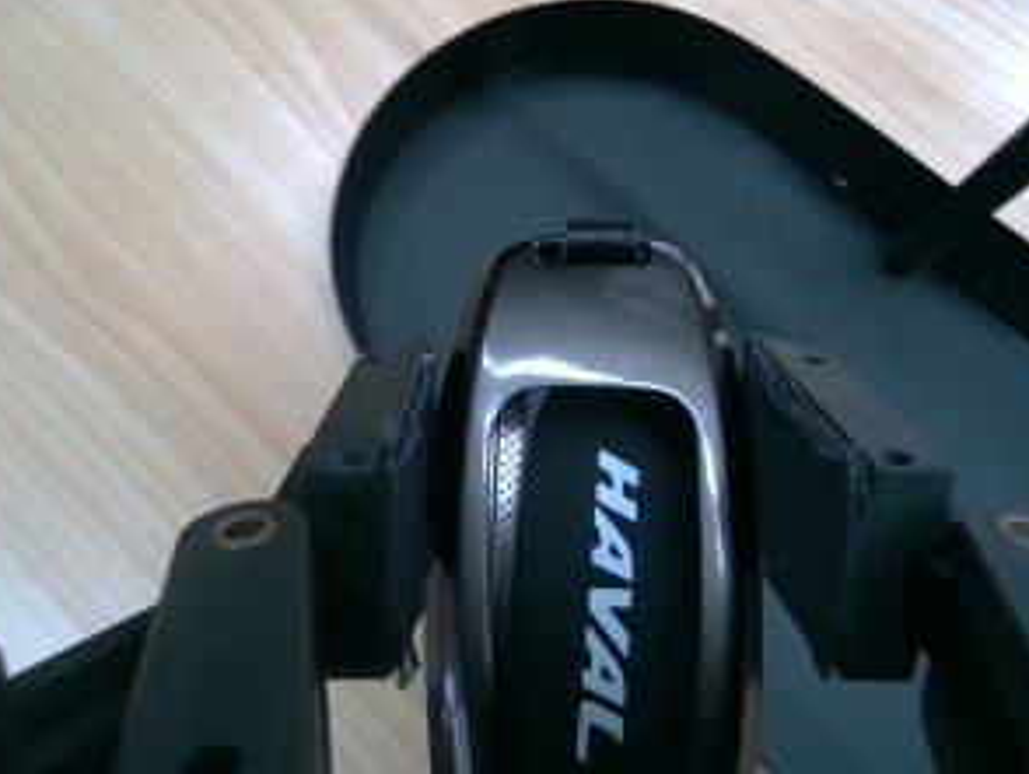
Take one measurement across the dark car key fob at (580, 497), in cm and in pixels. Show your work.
Actual size ≈ 3.3 cm
Edge pixels: (442, 497), (747, 497)
Apparent size = 747 - 442 = 305 px
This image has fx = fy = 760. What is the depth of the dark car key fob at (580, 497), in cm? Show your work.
Distance from the camera = focal length · actual size / apparent size = 760 · 3.3 / 305 = 8.2 cm
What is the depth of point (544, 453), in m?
0.081
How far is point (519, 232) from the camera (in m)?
0.250
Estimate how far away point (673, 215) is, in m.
0.249
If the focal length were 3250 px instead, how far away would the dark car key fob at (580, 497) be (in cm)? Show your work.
Distance from the camera = focal length · actual size / apparent size = 3250 · 3.3 / 305 = 35.2 cm
